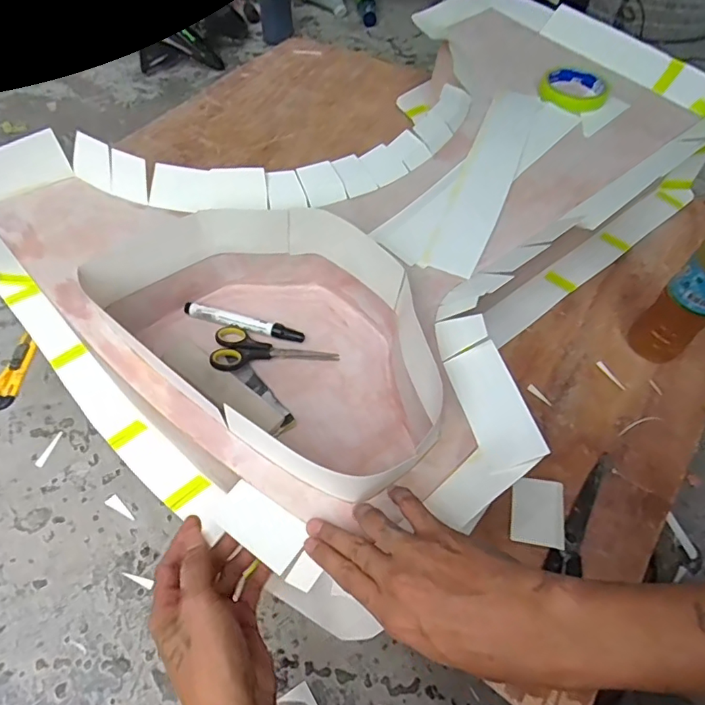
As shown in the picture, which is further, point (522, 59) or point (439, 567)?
point (522, 59)

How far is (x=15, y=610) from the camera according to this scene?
2.199 feet

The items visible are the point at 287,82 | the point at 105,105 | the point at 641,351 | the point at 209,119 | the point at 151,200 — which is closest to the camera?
the point at 151,200

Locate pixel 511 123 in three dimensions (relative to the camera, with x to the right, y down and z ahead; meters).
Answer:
(0.207, -0.301, 0.670)

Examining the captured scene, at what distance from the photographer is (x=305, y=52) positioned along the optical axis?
103.2 centimetres

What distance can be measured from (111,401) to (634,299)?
0.693 m

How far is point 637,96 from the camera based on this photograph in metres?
0.725

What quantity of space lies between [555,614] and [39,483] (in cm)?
77.0

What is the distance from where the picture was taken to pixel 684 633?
0.262m

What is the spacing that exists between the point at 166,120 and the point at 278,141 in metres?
0.213

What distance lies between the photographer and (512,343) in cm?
65.6

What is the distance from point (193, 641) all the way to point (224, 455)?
0.136 m

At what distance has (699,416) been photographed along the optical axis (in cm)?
61.5

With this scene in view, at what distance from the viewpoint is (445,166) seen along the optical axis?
0.628m

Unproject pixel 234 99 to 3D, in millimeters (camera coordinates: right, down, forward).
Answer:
(-222, -475, 931)

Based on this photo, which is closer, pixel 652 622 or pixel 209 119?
pixel 652 622

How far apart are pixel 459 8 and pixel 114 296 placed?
2.401 feet

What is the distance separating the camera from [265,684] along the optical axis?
1.108 ft

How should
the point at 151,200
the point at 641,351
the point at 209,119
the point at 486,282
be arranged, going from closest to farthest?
1. the point at 486,282
2. the point at 151,200
3. the point at 641,351
4. the point at 209,119

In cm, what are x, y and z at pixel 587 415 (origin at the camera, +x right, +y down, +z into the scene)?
(27.5, 7.3, 61.1)

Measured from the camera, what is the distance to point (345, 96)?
0.961 metres

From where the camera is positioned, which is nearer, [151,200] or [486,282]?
[486,282]

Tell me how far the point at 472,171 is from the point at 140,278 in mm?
405
